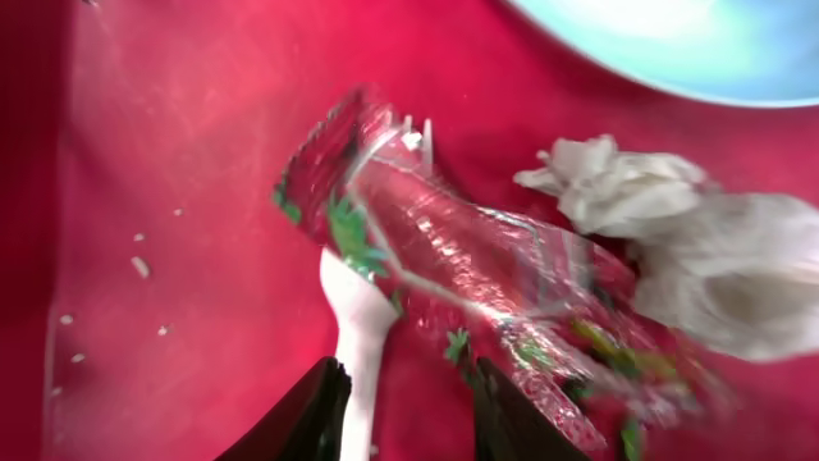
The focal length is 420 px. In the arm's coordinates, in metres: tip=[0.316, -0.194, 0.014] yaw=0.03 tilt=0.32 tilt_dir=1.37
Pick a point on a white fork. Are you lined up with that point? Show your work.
White fork: at (362, 319)
Going straight down, the gripper lands at: (401, 342)
Gap right in the image ~ -0.011 m
Gap up in the image ~ 0.008 m
Image right, in the arm's axes = (cos(yaw), sin(yaw)) = (cos(0.03), sin(0.03)) = (1.000, 0.030)
Image up, in the arm's axes = (-sin(yaw), cos(yaw)) = (-0.030, 1.000)
Move = gap right * image right + gap up * image up = -0.011 * (1.000, 0.030) + 0.008 * (-0.030, 1.000) = (-0.011, 0.008) m
New position = tip + move = (0.316, -0.194) + (-0.011, 0.008) = (0.305, -0.186) m
Length of the move = sqrt((-0.011)**2 + 0.008**2) = 0.014 m
Lined up (within 0.02 m)? 0.014 < 0.02, so yes
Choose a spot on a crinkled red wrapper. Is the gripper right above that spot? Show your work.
Crinkled red wrapper: at (474, 256)
Going straight down, the gripper lands at: (401, 342)
Gap right in the image ~ 0.016 m
Gap up in the image ~ 0.027 m
Image right, in the arm's axes = (cos(yaw), sin(yaw)) = (cos(0.03), sin(0.03)) = (1.000, 0.030)
Image up, in the arm's axes = (-sin(yaw), cos(yaw)) = (-0.030, 1.000)
Move = gap right * image right + gap up * image up = 0.016 * (1.000, 0.030) + 0.027 * (-0.030, 1.000) = (0.015, 0.027) m
New position = tip + move = (0.316, -0.194) + (0.015, 0.027) = (0.331, -0.167) m
Length of the move = sqrt(0.015**2 + 0.027**2) = 0.031 m
Lined up (within 0.02 m)? 0.031 >= 0.02, so no
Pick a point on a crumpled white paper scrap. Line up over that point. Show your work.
Crumpled white paper scrap: at (666, 231)
Going straight down, the gripper lands at: (401, 342)
Gap right in the image ~ 0.058 m
Gap up in the image ~ 0.034 m
Image right, in the arm's axes = (cos(yaw), sin(yaw)) = (cos(0.03), sin(0.03)) = (1.000, 0.030)
Image up, in the arm's axes = (-sin(yaw), cos(yaw)) = (-0.030, 1.000)
Move = gap right * image right + gap up * image up = 0.058 * (1.000, 0.030) + 0.034 * (-0.030, 1.000) = (0.057, 0.036) m
New position = tip + move = (0.316, -0.194) + (0.057, 0.036) = (0.373, -0.158) m
Length of the move = sqrt(0.057**2 + 0.036**2) = 0.067 m
Lined up to begin with (within 0.02 m)? 0.067 >= 0.02, so no
